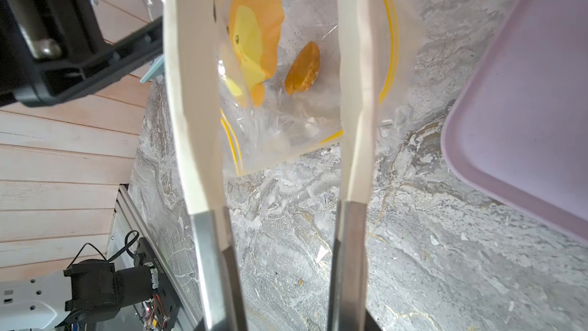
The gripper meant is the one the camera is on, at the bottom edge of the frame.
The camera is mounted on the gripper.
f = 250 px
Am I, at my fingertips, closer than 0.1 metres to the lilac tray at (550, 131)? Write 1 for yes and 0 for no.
0
